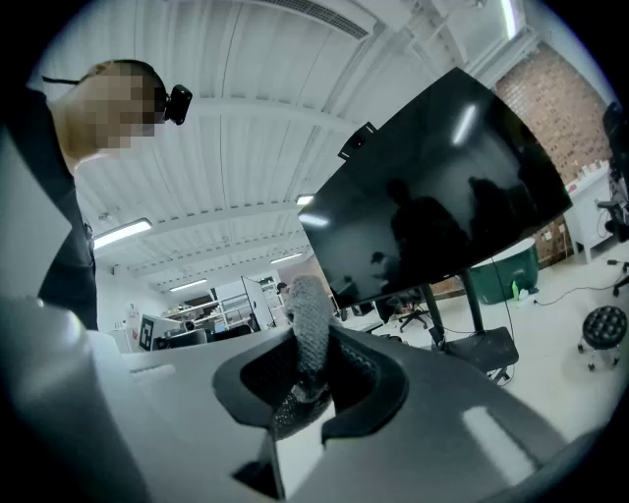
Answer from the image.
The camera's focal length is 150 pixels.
closest to lens, point 259,133 or point 373,268: point 373,268
greater camera distance (point 206,172, point 235,136): point 206,172
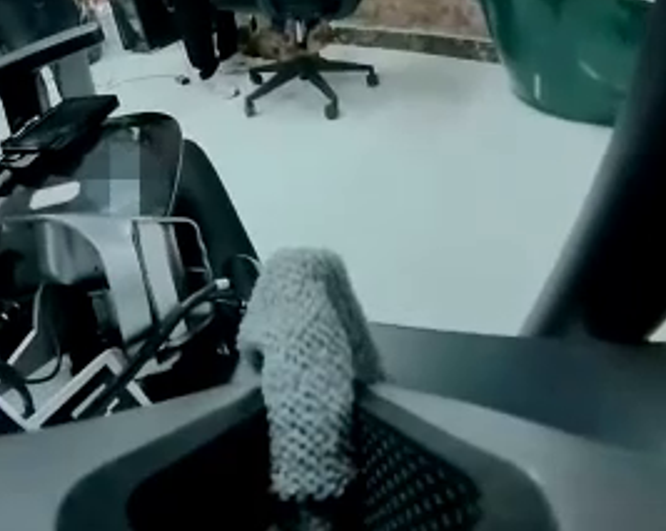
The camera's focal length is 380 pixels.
closest to lens, point 288,86 or the grey knitted cloth located at 308,350: grey knitted cloth located at 308,350
greater camera distance (point 402,190, point 470,28): point 470,28
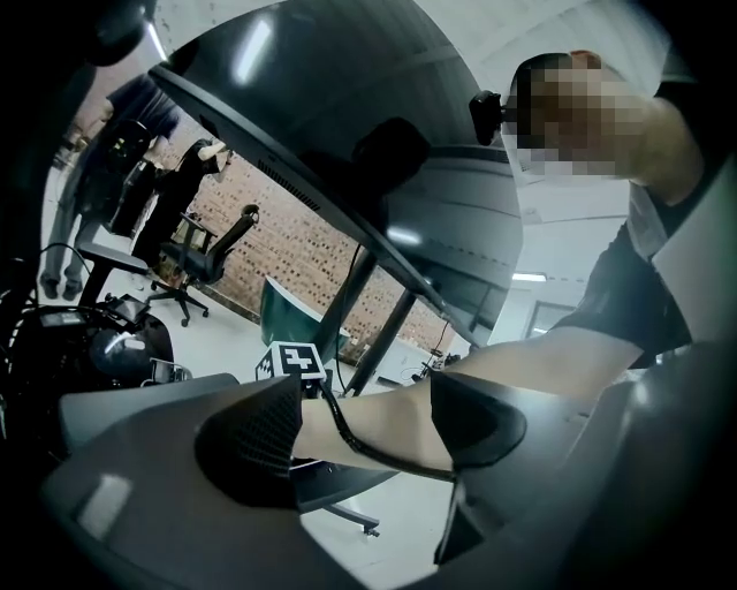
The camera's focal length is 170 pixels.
closest to lens, point 460,259 or point 308,225: point 460,259
greater camera distance (point 468,292, point 268,187): point 268,187
